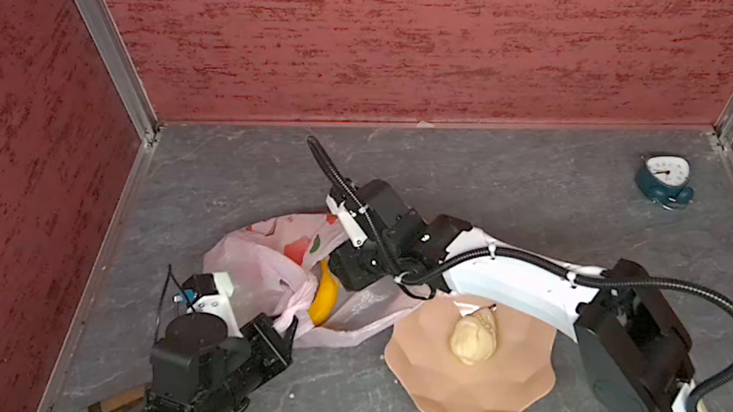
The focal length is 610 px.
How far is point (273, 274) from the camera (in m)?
0.785
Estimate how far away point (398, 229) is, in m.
0.734
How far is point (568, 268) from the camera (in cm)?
59.5
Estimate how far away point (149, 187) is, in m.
1.148
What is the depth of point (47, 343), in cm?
94.3
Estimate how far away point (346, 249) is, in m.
0.829
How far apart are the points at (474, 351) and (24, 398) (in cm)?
66.4
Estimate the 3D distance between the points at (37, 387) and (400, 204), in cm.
65.0
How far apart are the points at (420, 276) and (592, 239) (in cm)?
50.1
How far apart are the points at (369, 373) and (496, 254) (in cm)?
37.4
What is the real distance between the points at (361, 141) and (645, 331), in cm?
75.2
